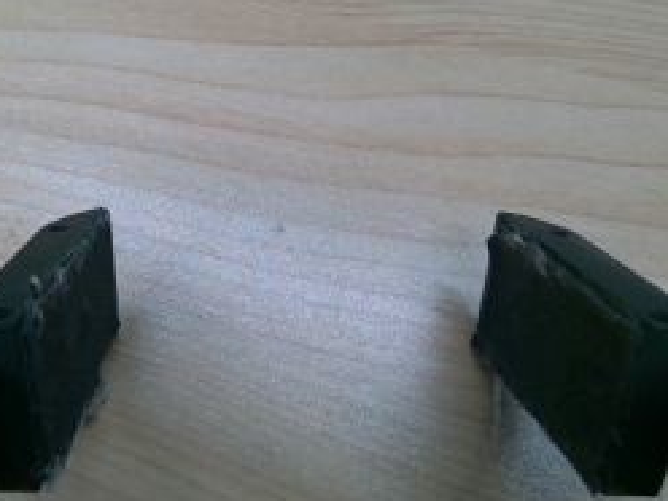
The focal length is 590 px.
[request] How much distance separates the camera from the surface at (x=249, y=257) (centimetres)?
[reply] About 10.7 cm from the camera.
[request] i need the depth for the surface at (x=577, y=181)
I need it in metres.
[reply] It's 0.124 m away.
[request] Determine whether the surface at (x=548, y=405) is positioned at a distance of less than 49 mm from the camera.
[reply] no
